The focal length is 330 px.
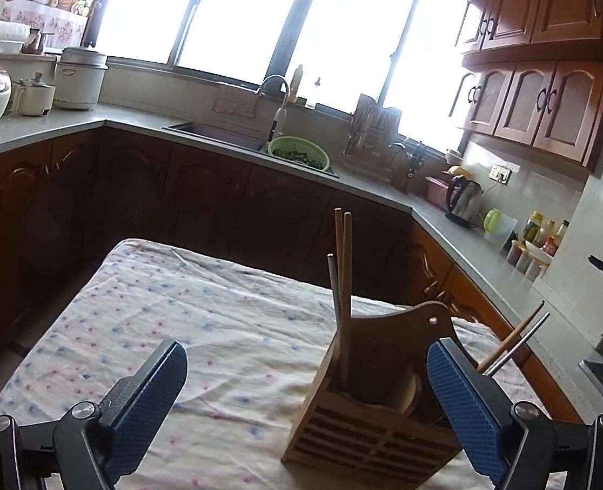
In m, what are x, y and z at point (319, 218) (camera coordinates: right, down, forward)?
(0.076, -0.111, 1.415)

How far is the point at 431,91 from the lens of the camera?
1901mm

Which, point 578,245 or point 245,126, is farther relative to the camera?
point 245,126

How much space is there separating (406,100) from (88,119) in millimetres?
1797

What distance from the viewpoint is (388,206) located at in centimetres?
140.2

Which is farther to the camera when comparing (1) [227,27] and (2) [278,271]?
(1) [227,27]

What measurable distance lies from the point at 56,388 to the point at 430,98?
2280 millimetres

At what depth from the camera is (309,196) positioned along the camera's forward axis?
137.6 cm

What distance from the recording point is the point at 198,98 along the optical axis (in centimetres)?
170.2

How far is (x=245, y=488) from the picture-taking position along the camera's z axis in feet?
0.758

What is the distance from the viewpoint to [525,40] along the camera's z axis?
95.8cm

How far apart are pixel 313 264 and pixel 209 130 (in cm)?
90.7

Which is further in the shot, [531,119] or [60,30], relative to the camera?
[60,30]

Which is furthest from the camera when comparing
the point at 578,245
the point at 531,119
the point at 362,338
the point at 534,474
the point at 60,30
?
the point at 60,30

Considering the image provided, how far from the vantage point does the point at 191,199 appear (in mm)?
1364

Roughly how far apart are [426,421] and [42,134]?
3.993 feet

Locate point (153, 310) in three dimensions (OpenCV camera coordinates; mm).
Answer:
(-194, 85, 403)

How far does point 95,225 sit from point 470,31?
2241mm

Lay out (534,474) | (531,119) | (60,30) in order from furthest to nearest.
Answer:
(60,30) > (531,119) > (534,474)

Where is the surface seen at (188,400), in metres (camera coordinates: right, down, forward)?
(-0.115, 0.157, 0.300)

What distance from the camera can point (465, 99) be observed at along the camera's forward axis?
1.613 metres

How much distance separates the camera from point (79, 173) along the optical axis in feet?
3.754

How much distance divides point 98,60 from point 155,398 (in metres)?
1.695
